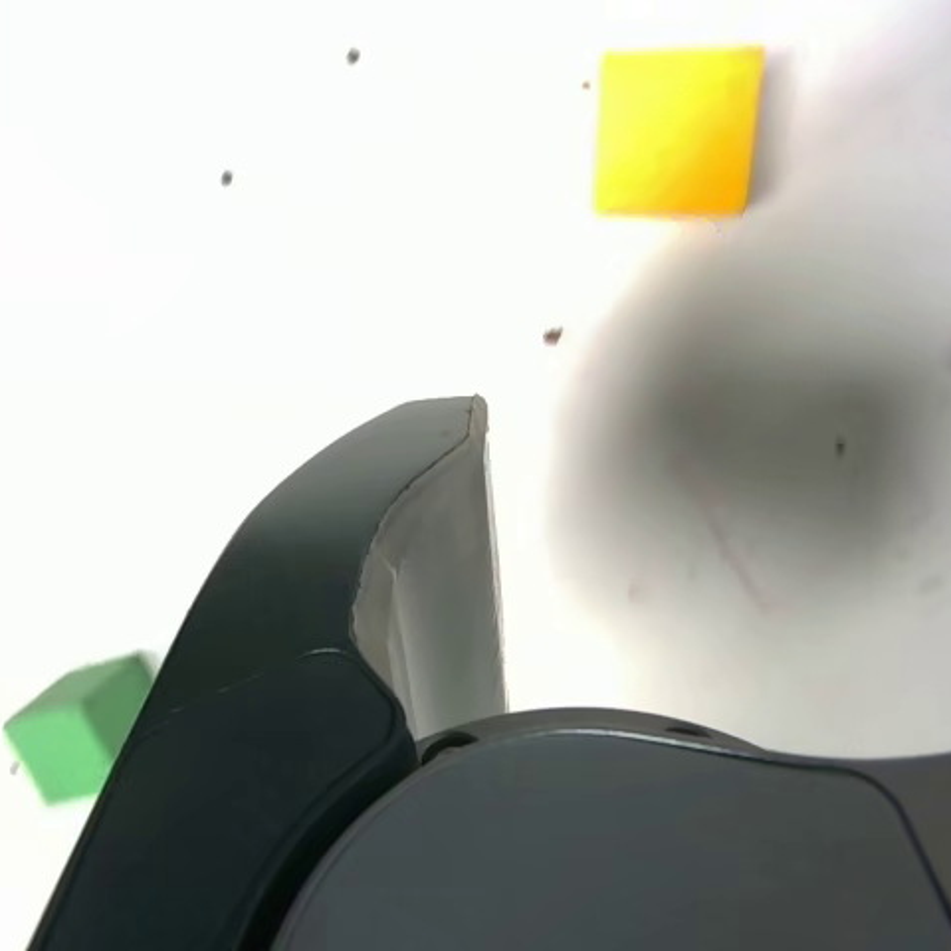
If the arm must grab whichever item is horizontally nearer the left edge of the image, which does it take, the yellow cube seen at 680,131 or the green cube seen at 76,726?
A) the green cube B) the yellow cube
A
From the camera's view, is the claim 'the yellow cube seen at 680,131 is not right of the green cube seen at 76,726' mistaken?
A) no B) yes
B
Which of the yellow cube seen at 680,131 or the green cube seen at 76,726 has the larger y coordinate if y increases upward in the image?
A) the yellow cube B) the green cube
A
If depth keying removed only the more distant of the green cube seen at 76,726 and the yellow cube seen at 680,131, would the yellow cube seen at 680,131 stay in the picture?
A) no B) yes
B
